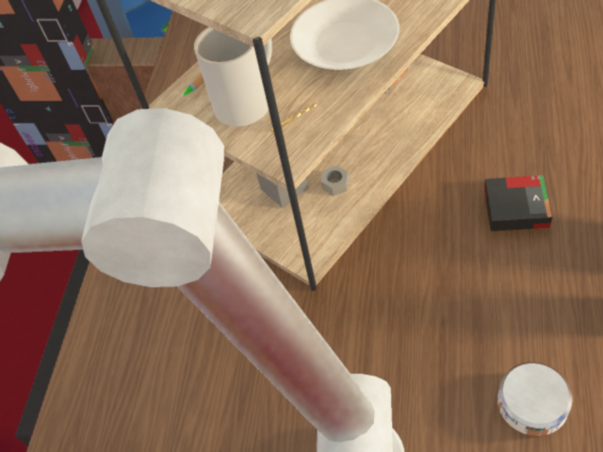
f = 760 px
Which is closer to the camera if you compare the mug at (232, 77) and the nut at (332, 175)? The mug.
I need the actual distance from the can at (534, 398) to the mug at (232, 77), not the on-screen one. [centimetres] About 52.7 centimetres.
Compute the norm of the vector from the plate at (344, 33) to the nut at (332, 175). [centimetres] About 23.2 centimetres.
